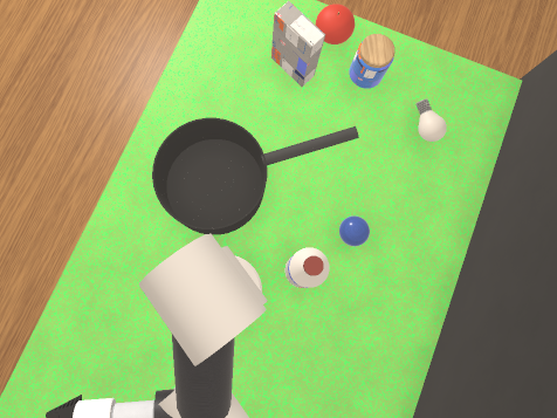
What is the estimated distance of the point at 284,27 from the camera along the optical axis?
34.49 inches

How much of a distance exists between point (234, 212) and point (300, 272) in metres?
0.227

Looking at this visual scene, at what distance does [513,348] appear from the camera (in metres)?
0.700

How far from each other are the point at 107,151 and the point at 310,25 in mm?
1022

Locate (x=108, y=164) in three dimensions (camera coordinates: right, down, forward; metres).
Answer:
(-0.562, -0.147, 1.656)

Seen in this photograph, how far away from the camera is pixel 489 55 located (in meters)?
1.779

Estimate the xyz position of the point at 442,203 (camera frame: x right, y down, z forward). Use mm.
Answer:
(324, -12, 1007)

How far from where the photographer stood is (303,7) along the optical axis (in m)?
1.059

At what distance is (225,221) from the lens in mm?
977

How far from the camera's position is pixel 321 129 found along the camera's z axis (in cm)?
101.9

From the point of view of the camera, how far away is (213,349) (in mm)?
552

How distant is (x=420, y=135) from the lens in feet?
3.292

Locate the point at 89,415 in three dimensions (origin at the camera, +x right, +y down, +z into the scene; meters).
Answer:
(-0.268, 0.291, 0.733)

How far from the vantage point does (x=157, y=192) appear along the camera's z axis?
2.854 feet
